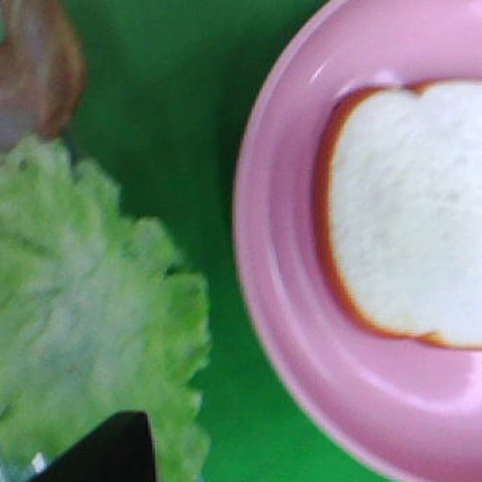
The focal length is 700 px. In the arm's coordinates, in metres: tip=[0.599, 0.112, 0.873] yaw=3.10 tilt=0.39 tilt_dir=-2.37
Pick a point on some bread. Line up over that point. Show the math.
Bread: pixel (479, 204)
Where the gripper would land: (232, 326)
Offset right in the image ~ 0.084 m
Offset up in the image ~ 0.046 m
Image right, in the arm's axes = (cos(yaw), sin(yaw)) = (cos(3.10), sin(3.10)) = (-0.999, 0.042)
Image up, in the arm's axes = (-sin(yaw), cos(yaw)) = (-0.042, -0.999)
Move = offset right * image right + offset up * image up = 0.084 * (-0.999, 0.042) + 0.046 * (-0.042, -0.999) = (-0.086, -0.042) m
Goal = tip + move = (0.599, 0.112) + (-0.086, -0.042) = (0.513, 0.070) m
Length of the move = sqrt((-0.086)**2 + (-0.042)**2) = 0.096 m
Already lined up (within 0.02 m)? 0.096 >= 0.02, so no
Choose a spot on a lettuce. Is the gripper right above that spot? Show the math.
Lettuce: pixel (59, 307)
Where the gripper would land: (232, 326)
Offset right in the image ~ -0.056 m
Offset up in the image ~ 0.011 m
Image right, in the arm's axes = (cos(yaw), sin(yaw)) = (cos(3.10), sin(3.10)) = (-0.999, 0.042)
Image up, in the arm's axes = (-sin(yaw), cos(yaw)) = (-0.042, -0.999)
Move = offset right * image right + offset up * image up = -0.056 * (-0.999, 0.042) + 0.011 * (-0.042, -0.999) = (0.055, -0.013) m
Goal = tip + move = (0.599, 0.112) + (0.055, -0.013) = (0.654, 0.099) m
Length of the move = sqrt(0.055**2 + (-0.013)**2) = 0.057 m
Lined up (within 0.02 m)? 0.057 >= 0.02, so no
